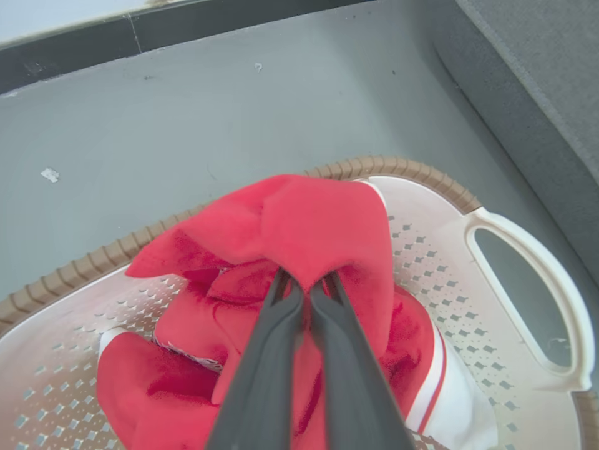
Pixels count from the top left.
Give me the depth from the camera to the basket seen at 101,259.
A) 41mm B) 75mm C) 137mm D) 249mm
C
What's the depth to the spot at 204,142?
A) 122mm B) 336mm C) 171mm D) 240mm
B
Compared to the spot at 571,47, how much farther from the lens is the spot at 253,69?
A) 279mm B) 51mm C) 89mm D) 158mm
D
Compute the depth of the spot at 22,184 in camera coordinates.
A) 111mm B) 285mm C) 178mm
B
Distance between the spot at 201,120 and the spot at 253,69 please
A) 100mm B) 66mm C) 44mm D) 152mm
A
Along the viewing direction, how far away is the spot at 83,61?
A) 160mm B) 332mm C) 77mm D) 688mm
B
